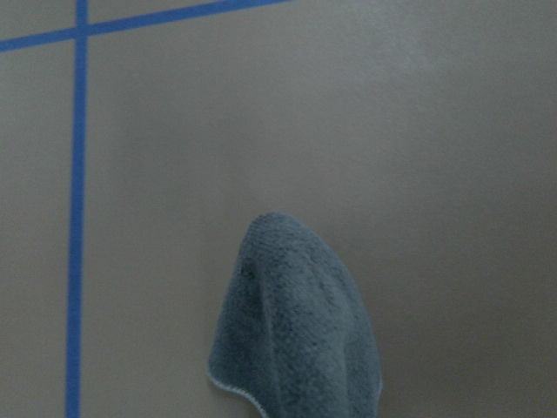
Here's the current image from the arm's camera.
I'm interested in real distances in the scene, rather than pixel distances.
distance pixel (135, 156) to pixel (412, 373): 229mm
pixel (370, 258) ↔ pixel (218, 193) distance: 108mm
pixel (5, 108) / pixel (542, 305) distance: 392mm
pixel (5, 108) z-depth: 304mm
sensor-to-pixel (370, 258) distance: 252mm
